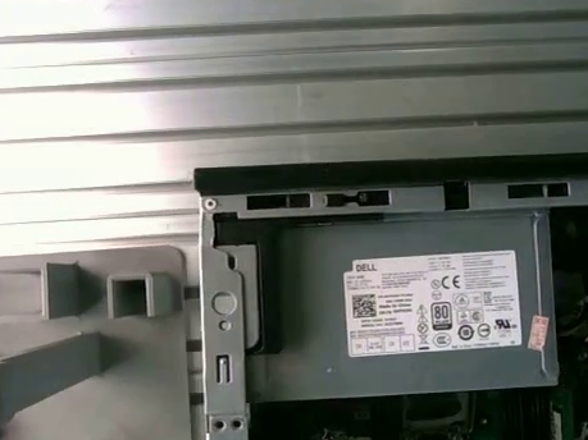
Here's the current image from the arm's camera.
1. In this picture, how far from the camera is pixel [272, 207]?
(A) 48 millimeters
(B) 459 millimeters
(C) 102 millimeters
(D) 216 millimeters
D
2. Judging from the image, how far is pixel [272, 207] from the grey power supply @ [402, 324]?
(A) 490 millimeters
(B) 264 millimeters
(C) 142 millimeters
(D) 77 millimeters
D
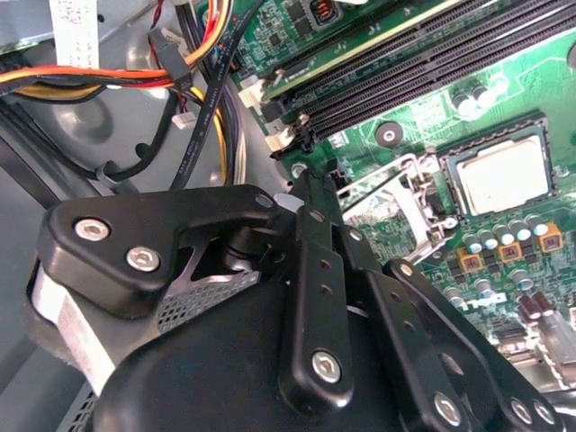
3. In this picture, how far from the camera is the green board @ [531, 63]?
(A) 135 millimeters
(B) 73 millimeters
A
4. Judging from the image, how far is the green board @ [531, 63] from pixel [298, 391]?
(A) 147 millimeters
(B) 104 millimeters
A
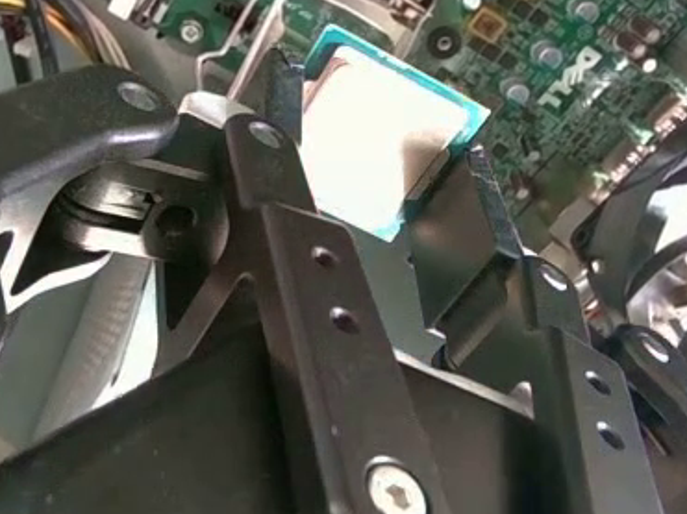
5. In this picture, how far from the camera is the cpu @ [384, 135]?
(A) 147 millimeters
(B) 102 millimeters
(C) 50 millimeters
(D) 71 millimeters
A
6. Judging from the image, how far is pixel [506, 102] from the cpu @ [384, 135]?
(A) 136 millimeters
(B) 230 millimeters
A
